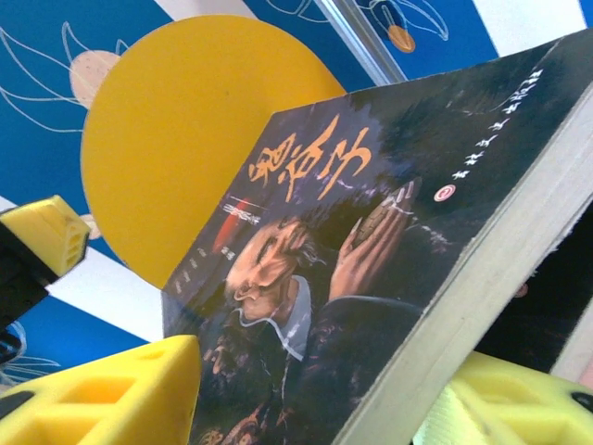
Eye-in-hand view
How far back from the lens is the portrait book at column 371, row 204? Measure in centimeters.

Its depth is about 10.5 cm.

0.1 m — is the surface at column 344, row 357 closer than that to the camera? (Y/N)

Y

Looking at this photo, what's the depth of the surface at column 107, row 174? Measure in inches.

8.6 in or so.

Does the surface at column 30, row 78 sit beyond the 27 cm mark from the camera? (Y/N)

Y

